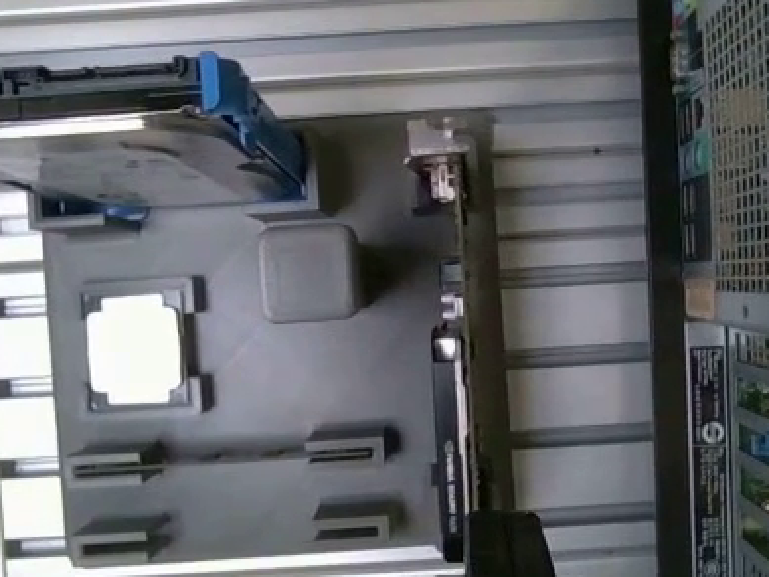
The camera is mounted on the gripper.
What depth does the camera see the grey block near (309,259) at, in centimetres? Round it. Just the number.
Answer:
23
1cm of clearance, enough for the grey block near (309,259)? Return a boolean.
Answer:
false
